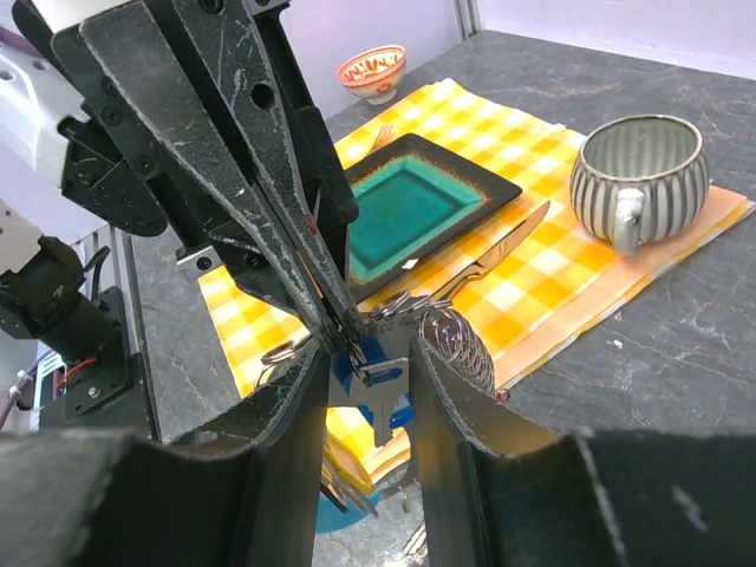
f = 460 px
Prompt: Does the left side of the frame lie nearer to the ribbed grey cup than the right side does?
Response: No.

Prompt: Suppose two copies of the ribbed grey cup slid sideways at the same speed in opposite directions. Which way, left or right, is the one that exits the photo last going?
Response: Left.

